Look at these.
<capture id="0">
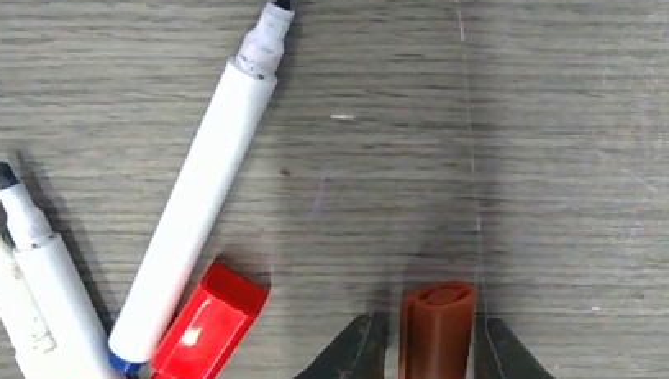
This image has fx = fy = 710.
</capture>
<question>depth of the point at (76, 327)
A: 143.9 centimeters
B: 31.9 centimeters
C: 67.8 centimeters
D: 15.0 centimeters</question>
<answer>D</answer>
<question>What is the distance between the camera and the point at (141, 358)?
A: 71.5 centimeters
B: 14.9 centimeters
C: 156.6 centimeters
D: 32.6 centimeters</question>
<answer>B</answer>
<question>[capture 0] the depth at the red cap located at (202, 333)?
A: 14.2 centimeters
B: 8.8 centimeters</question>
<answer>A</answer>
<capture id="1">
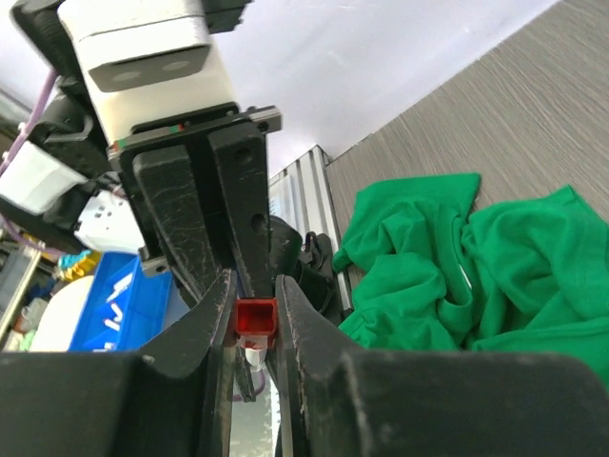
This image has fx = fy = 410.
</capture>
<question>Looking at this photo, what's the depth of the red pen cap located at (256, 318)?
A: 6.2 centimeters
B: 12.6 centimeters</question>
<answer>B</answer>
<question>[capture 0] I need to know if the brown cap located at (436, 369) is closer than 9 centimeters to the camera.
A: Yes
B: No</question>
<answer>B</answer>
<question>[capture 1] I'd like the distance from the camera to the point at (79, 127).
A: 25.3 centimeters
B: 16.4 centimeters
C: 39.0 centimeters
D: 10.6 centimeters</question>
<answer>A</answer>
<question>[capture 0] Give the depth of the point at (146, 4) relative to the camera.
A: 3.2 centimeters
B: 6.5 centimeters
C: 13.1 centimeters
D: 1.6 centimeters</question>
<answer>C</answer>
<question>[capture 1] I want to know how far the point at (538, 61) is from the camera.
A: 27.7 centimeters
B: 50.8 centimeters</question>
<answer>B</answer>
